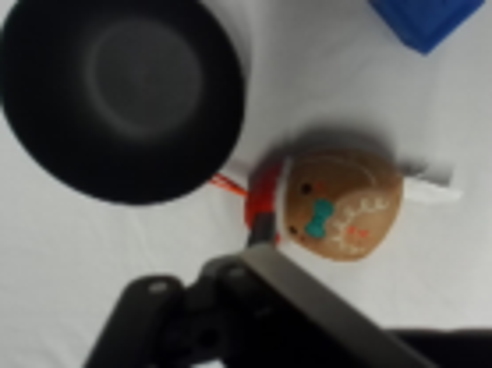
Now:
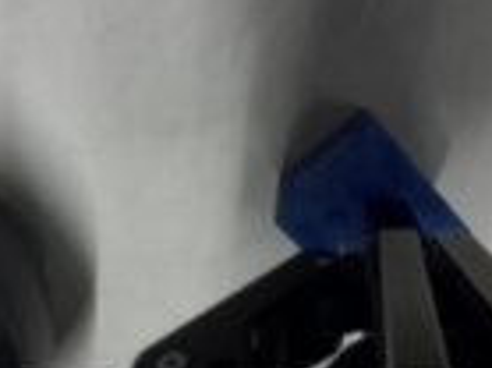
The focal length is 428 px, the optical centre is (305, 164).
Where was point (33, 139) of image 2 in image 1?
out of view
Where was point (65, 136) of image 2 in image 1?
out of view
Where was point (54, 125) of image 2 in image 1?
out of view
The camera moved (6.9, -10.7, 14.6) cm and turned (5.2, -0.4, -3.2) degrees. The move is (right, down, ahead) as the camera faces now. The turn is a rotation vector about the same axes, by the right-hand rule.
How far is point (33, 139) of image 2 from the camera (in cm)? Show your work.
Match in image 1: out of view, so can't triangulate
Depth ≈ 20.4 cm
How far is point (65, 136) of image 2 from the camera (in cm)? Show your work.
Match in image 1: out of view, so can't triangulate
Depth ≈ 20.3 cm
